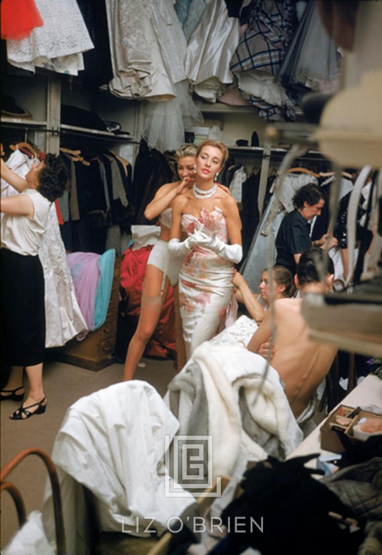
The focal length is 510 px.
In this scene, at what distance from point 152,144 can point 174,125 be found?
18 centimetres

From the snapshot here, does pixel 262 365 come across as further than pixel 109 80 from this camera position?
No

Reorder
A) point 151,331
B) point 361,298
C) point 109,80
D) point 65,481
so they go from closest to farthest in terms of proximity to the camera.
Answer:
point 361,298, point 65,481, point 151,331, point 109,80

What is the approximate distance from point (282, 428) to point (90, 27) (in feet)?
6.30

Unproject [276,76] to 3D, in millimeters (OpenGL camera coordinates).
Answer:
(462, 1083, -2771)

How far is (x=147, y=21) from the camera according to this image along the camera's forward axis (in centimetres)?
248

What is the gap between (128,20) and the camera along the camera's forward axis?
2377 mm

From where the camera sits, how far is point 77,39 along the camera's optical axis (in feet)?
5.64

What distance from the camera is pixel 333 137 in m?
0.40

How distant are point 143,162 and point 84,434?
2357mm

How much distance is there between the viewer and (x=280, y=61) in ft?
9.02

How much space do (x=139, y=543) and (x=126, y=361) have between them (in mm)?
1122

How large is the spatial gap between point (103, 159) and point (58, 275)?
1.00 metres

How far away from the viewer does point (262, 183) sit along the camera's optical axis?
10.5 feet

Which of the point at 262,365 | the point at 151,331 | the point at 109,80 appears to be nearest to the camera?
the point at 262,365

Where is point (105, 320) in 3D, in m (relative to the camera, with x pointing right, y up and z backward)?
(-0.35, -0.18, -2.12)

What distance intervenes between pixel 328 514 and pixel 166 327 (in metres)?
2.03

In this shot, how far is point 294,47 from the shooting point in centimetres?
260

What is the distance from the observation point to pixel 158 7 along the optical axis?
2535mm

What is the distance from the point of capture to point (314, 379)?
1618mm

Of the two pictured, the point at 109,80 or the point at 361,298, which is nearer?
the point at 361,298

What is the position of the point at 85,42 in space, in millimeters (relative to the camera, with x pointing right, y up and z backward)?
(-357, 796, -1743)

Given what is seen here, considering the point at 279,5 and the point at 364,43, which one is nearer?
the point at 364,43
